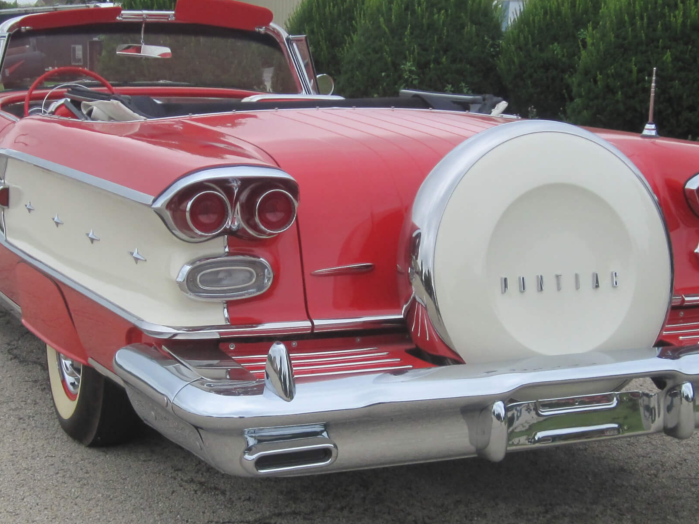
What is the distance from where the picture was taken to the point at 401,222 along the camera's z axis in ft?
8.45

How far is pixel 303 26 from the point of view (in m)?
15.3

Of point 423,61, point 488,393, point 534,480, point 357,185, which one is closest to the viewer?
point 488,393

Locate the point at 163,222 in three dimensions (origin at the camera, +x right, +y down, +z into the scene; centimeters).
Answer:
(-44, -10, 236)

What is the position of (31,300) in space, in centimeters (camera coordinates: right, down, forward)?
(-100, 12, 316)

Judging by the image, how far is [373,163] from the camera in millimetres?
2665

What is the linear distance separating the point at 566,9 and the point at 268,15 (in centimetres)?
744

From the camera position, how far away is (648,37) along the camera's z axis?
393 inches

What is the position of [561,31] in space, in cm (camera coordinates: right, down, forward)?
(247, -268, 1134)

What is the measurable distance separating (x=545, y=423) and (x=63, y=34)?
313 cm

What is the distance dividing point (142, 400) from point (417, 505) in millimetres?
941

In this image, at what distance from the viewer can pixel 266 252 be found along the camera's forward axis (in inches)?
96.0

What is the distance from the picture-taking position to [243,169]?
231 cm

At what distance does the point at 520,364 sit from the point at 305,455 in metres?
0.55

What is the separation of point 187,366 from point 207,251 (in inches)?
11.0

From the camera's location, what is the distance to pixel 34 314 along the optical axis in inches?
124

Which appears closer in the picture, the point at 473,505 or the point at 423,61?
the point at 473,505

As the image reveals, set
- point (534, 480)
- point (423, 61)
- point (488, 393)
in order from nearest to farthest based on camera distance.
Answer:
point (488, 393) → point (534, 480) → point (423, 61)

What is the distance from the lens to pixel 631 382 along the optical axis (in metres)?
2.36

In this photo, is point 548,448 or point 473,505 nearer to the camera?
point 548,448

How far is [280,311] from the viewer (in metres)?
2.45

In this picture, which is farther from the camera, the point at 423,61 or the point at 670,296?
the point at 423,61

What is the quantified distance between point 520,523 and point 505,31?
1013cm
